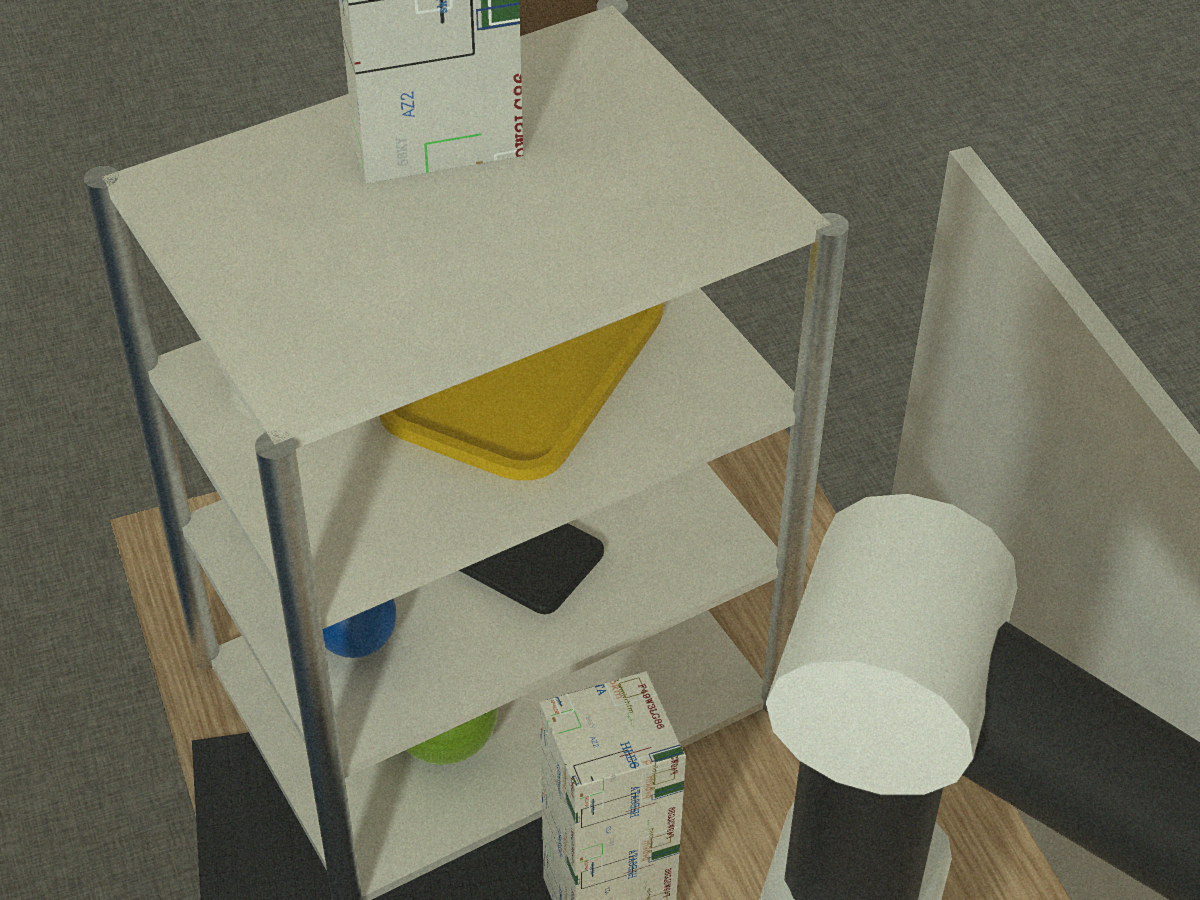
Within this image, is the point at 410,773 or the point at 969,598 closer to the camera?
the point at 969,598

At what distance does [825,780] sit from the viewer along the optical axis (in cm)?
111.3

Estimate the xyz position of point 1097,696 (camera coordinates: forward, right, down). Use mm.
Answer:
(1062, 258, 128)

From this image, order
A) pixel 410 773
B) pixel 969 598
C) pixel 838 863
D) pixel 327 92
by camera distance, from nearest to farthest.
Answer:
pixel 969 598 → pixel 838 863 → pixel 410 773 → pixel 327 92

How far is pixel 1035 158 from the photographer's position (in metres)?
3.078

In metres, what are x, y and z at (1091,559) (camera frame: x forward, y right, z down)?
(1.685, 0.405, 0.090)

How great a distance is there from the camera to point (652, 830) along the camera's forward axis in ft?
4.282

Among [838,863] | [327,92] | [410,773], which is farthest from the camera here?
[327,92]

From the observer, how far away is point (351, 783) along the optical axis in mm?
1478

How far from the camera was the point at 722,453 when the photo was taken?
129.0cm

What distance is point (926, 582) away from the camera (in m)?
1.028

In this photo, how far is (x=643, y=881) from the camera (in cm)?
134.7

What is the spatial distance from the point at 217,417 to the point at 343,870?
0.315 meters

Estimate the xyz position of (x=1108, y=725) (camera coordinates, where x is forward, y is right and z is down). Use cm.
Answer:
(105.5, 26.2, 14.2)

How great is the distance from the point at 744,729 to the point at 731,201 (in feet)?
1.572

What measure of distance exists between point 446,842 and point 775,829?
0.773ft

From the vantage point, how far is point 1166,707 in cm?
163.0

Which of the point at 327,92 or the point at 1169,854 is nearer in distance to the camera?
the point at 1169,854

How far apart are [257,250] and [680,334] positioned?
0.309m

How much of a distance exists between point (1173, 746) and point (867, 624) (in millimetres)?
192

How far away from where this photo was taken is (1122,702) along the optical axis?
1.073 m

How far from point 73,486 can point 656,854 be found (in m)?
1.484
